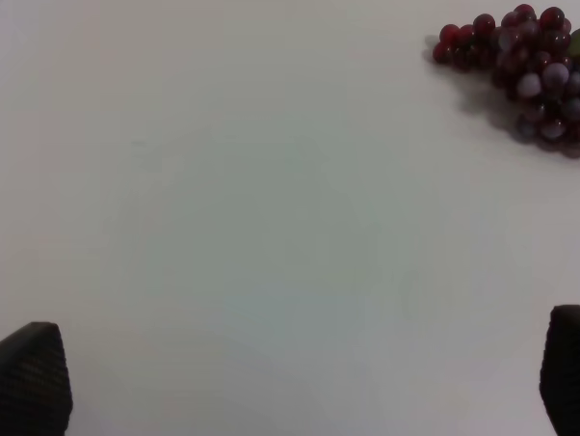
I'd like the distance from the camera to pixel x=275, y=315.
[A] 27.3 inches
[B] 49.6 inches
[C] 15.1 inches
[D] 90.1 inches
C
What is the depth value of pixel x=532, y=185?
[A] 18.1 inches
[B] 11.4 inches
A
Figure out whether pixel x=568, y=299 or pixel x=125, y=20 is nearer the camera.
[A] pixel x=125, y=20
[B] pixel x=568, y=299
B
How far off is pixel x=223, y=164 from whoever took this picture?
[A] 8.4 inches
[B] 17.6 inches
B
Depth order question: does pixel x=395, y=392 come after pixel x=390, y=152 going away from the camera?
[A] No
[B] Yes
A
